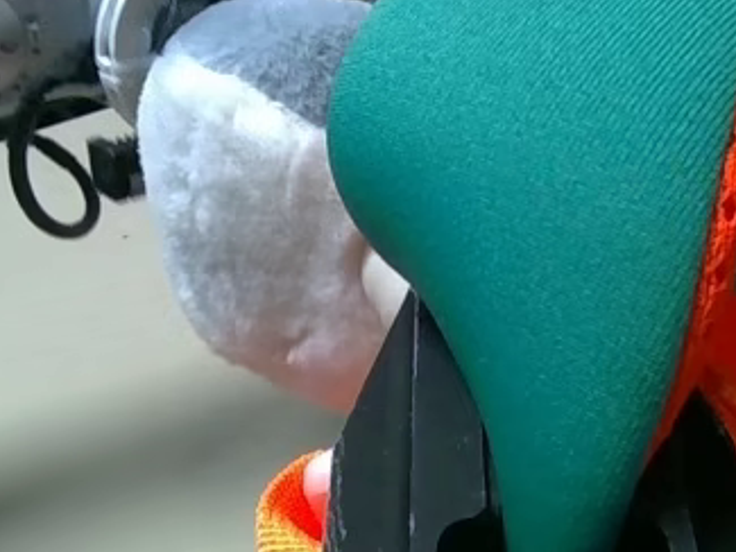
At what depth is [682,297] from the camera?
0.068m

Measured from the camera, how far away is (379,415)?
0.297 ft

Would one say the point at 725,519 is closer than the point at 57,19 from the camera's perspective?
Yes

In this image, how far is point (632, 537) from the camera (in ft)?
0.254

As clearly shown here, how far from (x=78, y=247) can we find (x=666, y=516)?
0.553m

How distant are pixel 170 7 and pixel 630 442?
235 millimetres

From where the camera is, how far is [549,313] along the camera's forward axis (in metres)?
0.074

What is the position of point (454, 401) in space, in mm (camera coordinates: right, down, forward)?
(9, 12, 89)

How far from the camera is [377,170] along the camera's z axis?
0.088m

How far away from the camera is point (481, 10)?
0.080 m

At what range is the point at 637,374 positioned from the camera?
0.230 ft

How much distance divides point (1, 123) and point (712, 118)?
0.309m

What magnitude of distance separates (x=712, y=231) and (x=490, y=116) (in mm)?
22

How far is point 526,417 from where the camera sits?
0.077 metres

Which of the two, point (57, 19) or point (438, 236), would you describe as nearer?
point (438, 236)

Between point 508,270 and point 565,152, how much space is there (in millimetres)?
11

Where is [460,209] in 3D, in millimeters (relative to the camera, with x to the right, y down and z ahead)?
(8, -6, 79)

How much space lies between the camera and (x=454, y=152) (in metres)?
0.079

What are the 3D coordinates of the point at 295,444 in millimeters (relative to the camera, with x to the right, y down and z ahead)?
(-30, 71, 384)
